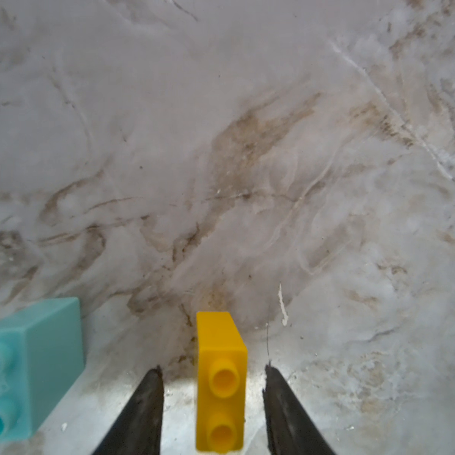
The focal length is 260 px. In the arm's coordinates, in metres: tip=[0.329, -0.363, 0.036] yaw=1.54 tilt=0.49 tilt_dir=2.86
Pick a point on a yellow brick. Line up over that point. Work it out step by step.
Yellow brick: at (220, 355)
Where the gripper would land: (215, 381)
Gap right in the picture: about 0.000 m
Gap up in the picture: about 0.016 m
Picture right, in the arm's axes = (cos(yaw), sin(yaw)) = (cos(1.54), sin(1.54)) = (0.031, 1.000)
Picture up, in the arm's axes = (-sin(yaw), cos(yaw)) = (-1.000, 0.031)
Move = gap right * picture right + gap up * picture up = 0.000 * (0.031, 1.000) + 0.016 * (-1.000, 0.031) = (-0.016, 0.000) m
Goal = tip + move = (0.329, -0.363) + (-0.016, 0.000) = (0.313, -0.363) m
Distance to move = sqrt((-0.016)^2 + 0.000^2) = 0.016 m
Lined up to begin with (within 0.02 m)? 0.016 < 0.02, so yes
